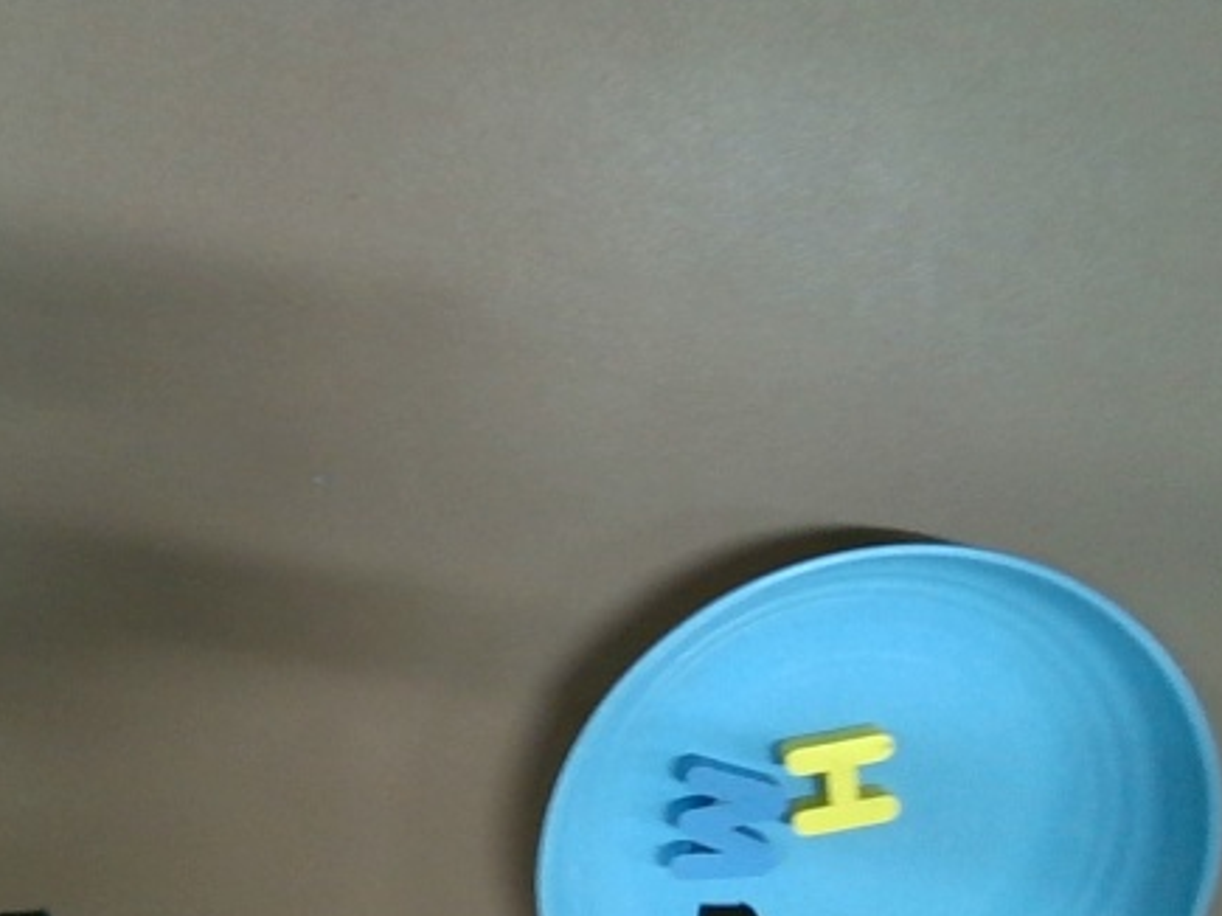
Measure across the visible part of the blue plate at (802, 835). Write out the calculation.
True size ≈ 19.4 cm
Endpoints: (542, 848), (1221, 815)
Size in pixels = √((1221 - 542)² + (848 - 815)²) = 680 px
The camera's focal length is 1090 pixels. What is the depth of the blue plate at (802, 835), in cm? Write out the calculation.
Depth = focal length × true size / size in pixels = 1090 × 19.4 / 680 = 31.1 cm
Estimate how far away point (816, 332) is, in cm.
29.6
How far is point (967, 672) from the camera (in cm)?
31.7
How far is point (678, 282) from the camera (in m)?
0.291
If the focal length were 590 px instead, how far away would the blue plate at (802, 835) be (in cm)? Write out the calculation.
Depth = focal length × true size / size in pixels = 590 × 19.4 / 680 = 16.8 cm
